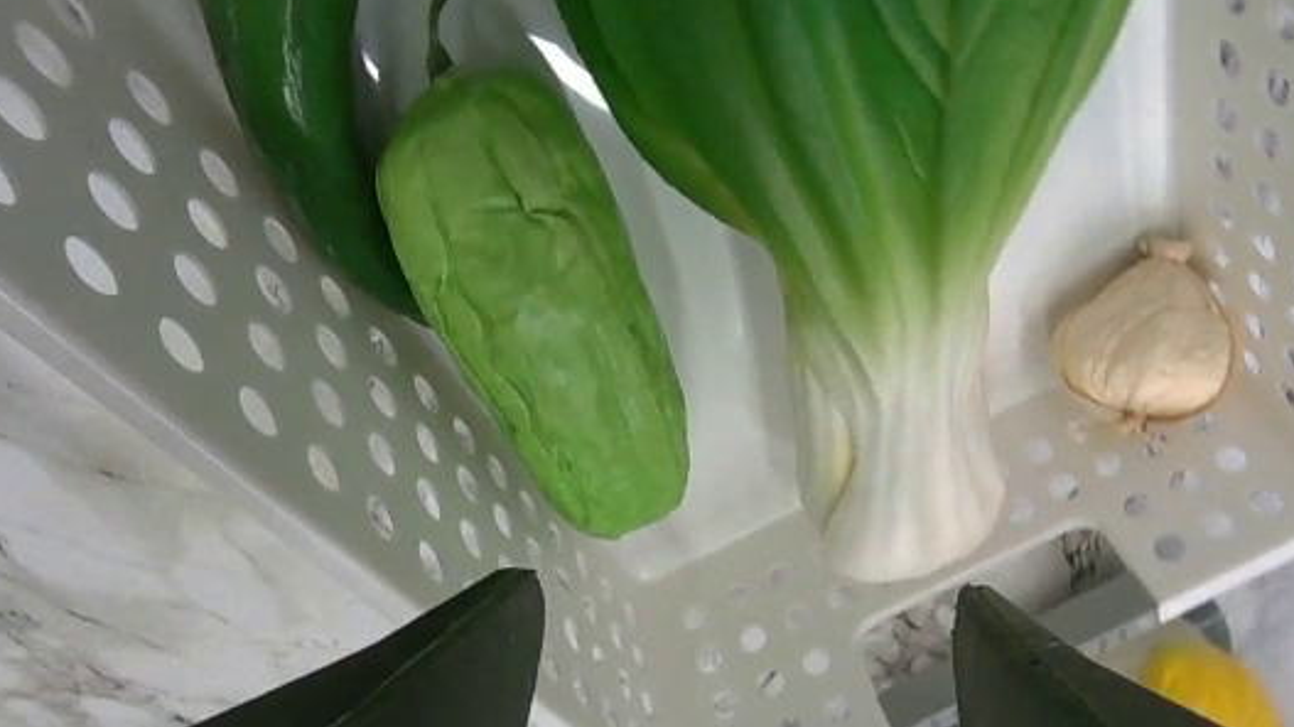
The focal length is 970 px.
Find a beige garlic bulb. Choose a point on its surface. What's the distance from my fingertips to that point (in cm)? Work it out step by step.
Where the fingertips would meet: at (738, 605), depth ~ 14.9 cm
Beige garlic bulb: at (1142, 337), depth ~ 25.5 cm
Forward = object depth - fingertip depth = 25.5 - 14.9 = 10.6 cm
Right of the fingertips ~ 10.3 cm
Down from the fingertips ~ -5.7 cm
Distance = sqrt(forward**2 + right**2 + down**2) = sqrt(10.6**2 + 10.3**2 + (-5.7)**2) = 15.8 cm
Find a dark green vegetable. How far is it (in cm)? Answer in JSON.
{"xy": [283, 30], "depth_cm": 14.4}
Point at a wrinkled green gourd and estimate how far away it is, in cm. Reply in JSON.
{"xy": [529, 288], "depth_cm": 17.4}
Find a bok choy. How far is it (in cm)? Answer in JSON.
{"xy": [848, 104], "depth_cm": 14.5}
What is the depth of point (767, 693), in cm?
27.8
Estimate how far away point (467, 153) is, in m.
0.162
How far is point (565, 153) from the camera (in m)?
0.172
